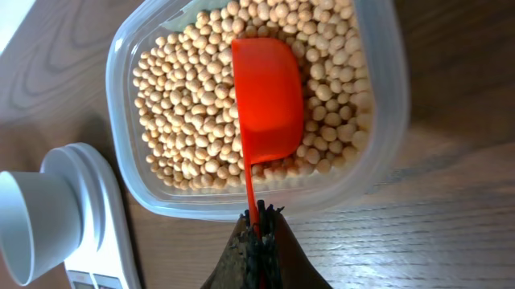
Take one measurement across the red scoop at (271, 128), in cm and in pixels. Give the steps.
Actual size: about 2.8 cm
Edge pixels: (241, 132), (302, 125)
Size in pixels = sqrt((302 - 241)^2 + (132 - 125)^2) = 61 px
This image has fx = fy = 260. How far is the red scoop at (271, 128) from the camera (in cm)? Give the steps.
Depth = focal length * actual size / size in pixels = 260 * 2.8 / 61 = 11.9 cm
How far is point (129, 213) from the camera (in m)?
0.300
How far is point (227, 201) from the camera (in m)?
0.134
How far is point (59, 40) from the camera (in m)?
0.364
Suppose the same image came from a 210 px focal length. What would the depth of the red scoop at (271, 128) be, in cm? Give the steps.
Depth = focal length * actual size / size in pixels = 210 * 2.8 / 61 = 9.6 cm
